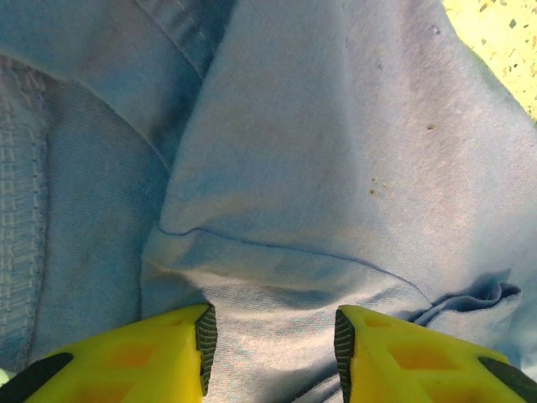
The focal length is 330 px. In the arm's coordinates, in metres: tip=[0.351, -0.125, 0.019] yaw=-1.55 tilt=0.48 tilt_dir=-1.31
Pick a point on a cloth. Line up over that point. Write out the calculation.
Cloth: at (278, 163)
Where the gripper would land: (265, 311)
Error right in the picture: about 0.005 m
Error up in the picture: about 0.044 m
Picture right, in the arm's axes = (cos(yaw), sin(yaw)) = (cos(-1.55), sin(-1.55)) = (0.021, -1.000)
Picture up, in the arm's axes = (-sin(yaw), cos(yaw)) = (1.000, 0.021)
Move = error right * picture right + error up * picture up = 0.005 * (0.021, -1.000) + 0.044 * (1.000, 0.021) = (0.044, -0.004) m
Target = tip + move = (0.351, -0.125) + (0.044, -0.004) = (0.395, -0.129) m
Distance to move = sqrt(0.044^2 + (-0.004)^2) = 0.044 m
Lined up before moving (within 0.02 m)? 0.044 >= 0.02, so no
